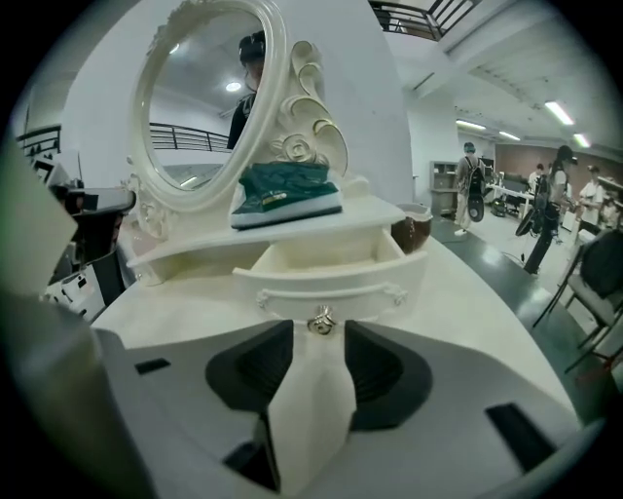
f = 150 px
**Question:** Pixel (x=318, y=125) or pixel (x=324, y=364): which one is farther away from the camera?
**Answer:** Pixel (x=318, y=125), by depth.

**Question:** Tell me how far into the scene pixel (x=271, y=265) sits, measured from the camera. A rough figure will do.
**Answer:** It's about 171 mm away.

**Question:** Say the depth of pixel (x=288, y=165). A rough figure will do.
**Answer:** Approximately 206 mm.

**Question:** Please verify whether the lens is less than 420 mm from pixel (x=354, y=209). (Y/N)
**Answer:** Y.

